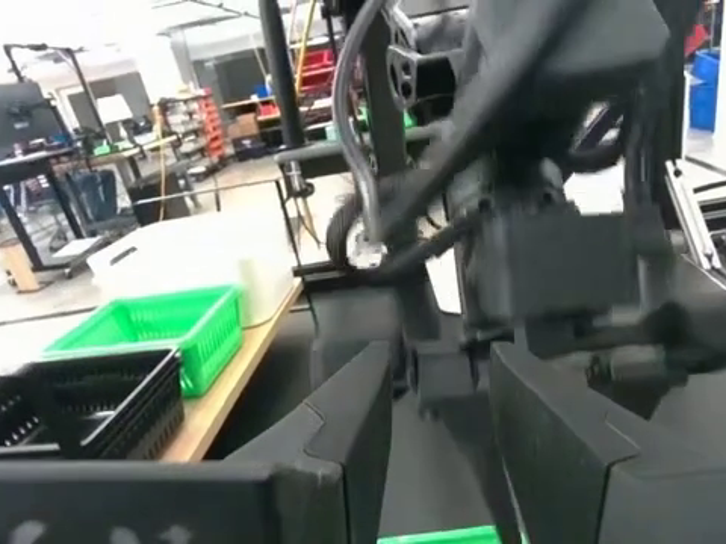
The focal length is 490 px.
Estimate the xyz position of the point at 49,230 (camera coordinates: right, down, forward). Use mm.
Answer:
(-2321, -307, 3782)

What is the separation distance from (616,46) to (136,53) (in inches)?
180.44

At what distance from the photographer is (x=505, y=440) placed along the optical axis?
0.092 m

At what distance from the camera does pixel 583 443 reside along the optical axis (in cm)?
6.1

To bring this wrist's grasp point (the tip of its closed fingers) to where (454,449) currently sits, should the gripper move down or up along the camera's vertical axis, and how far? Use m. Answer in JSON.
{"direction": "down", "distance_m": 0.119}

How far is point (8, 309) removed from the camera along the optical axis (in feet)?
10.864

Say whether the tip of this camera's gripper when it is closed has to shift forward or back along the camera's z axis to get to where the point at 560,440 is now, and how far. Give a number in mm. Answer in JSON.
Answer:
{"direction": "back", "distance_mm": 40}

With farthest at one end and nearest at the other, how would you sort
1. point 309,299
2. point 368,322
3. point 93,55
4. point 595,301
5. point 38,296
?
point 93,55 → point 38,296 → point 309,299 → point 368,322 → point 595,301

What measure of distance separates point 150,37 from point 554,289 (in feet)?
15.197

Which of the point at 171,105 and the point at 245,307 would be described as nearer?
the point at 245,307

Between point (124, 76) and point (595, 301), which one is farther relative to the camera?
point (124, 76)

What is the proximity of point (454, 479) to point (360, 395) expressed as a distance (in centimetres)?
31.1

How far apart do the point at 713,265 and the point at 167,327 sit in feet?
2.024

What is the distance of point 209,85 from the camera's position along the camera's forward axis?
428.2cm

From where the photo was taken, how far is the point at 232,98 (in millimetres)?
4357

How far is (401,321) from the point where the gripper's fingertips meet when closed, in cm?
47.3

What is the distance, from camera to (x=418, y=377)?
0.203 meters

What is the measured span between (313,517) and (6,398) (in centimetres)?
46.9

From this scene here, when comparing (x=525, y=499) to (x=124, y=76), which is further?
(x=124, y=76)

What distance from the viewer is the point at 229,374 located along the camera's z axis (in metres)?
0.471

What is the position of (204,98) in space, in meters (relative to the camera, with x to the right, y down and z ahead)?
(-1.309, -1.443, 4.182)

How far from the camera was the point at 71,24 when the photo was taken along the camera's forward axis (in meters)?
3.829

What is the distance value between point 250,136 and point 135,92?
0.936m

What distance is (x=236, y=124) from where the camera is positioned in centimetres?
437.6

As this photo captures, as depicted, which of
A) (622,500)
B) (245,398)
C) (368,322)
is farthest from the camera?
(368,322)

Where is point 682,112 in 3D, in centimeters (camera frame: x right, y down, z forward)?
(40.6, -20.3, 59.1)

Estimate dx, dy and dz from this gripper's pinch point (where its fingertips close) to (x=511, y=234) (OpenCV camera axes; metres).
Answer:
(0.031, -0.032, 0.051)
